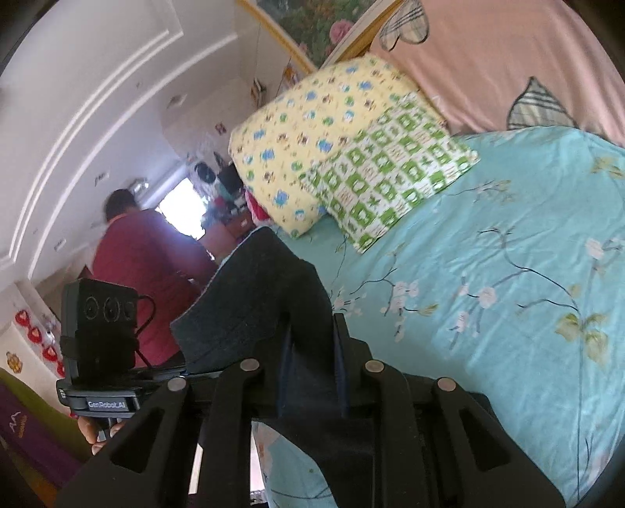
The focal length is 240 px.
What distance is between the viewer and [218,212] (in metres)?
2.73

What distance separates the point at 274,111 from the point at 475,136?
50.9 centimetres

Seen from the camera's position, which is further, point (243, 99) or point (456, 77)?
point (243, 99)

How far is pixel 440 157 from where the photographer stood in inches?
15.87

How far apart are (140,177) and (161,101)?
1.93 metres

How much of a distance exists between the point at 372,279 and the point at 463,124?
1.418ft

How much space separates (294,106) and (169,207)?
365.6cm

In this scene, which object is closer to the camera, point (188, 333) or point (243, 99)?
point (188, 333)

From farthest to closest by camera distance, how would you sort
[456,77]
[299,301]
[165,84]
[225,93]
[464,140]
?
[225,93], [165,84], [464,140], [456,77], [299,301]

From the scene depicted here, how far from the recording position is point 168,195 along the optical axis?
3.39 meters

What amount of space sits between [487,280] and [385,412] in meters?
0.26

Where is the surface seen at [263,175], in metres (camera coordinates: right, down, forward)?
(-0.112, -0.197, 0.549)

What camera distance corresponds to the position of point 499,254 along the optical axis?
0.24 m

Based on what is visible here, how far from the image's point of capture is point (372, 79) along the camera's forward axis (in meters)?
0.47

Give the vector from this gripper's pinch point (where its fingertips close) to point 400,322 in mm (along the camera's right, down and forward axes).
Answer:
(115, 48, 157)

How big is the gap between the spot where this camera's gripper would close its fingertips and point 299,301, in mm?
20

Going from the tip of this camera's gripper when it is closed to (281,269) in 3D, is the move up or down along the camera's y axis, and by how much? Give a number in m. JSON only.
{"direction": "up", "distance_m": 0.031}

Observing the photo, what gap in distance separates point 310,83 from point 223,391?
70.4 cm

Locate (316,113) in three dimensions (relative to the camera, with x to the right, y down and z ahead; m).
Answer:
(0.016, -0.352, 0.516)

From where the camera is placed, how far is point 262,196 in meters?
0.55

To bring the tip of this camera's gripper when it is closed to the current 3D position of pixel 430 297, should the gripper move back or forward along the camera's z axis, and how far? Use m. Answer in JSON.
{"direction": "forward", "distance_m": 0.154}

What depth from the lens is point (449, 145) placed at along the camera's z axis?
39.8 cm

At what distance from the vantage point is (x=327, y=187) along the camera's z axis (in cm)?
50.4

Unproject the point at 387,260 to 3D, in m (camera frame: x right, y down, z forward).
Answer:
(0.131, 0.005, 0.392)

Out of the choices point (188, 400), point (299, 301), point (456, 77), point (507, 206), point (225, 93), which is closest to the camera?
point (188, 400)

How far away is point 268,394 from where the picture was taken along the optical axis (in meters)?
0.07

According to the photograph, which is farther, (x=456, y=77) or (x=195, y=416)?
(x=456, y=77)
